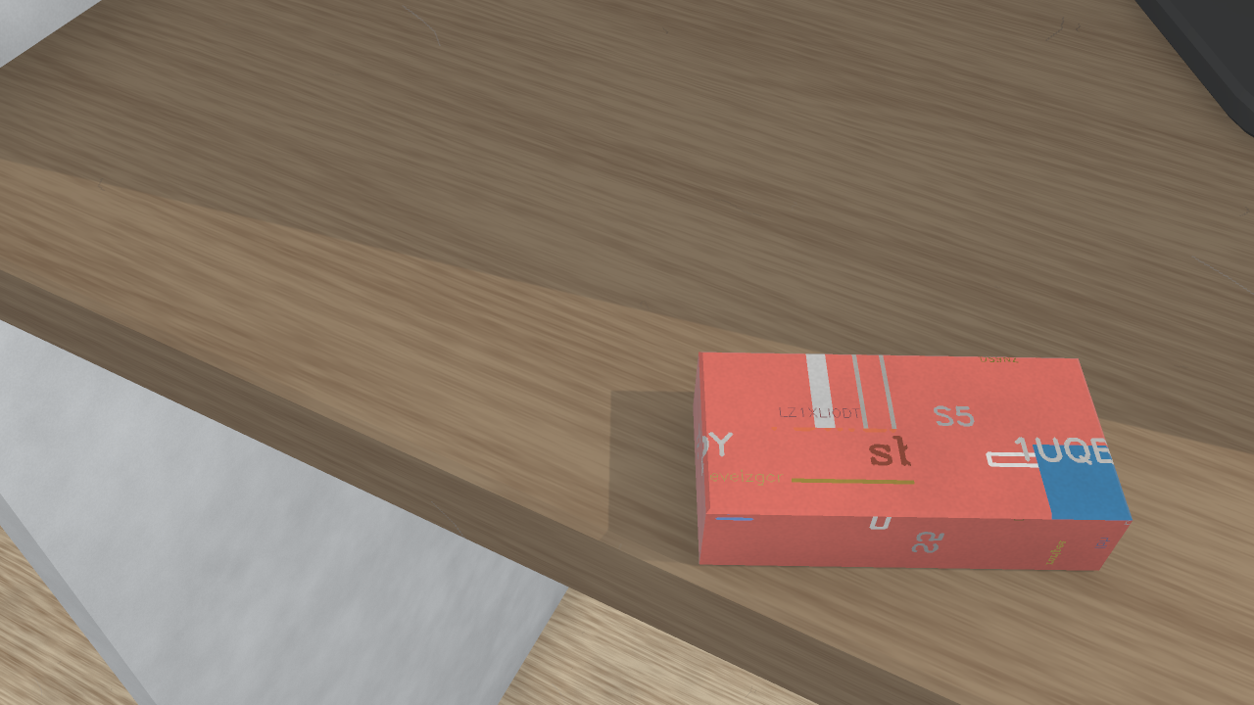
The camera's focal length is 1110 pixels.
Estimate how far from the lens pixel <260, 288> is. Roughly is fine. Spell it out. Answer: Two hundred seventy-one millimetres.
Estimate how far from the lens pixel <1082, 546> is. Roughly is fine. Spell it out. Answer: Two hundred seventeen millimetres.
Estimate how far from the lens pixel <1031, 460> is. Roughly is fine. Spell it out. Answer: Two hundred seventeen millimetres.
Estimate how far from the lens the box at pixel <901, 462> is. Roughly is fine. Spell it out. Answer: Two hundred sixteen millimetres.
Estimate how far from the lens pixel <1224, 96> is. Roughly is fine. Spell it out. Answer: Three hundred twenty-one millimetres.
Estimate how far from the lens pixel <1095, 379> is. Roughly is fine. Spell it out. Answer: Two hundred fifty-seven millimetres.
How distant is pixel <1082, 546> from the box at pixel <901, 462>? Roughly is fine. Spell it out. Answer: Thirty-nine millimetres.
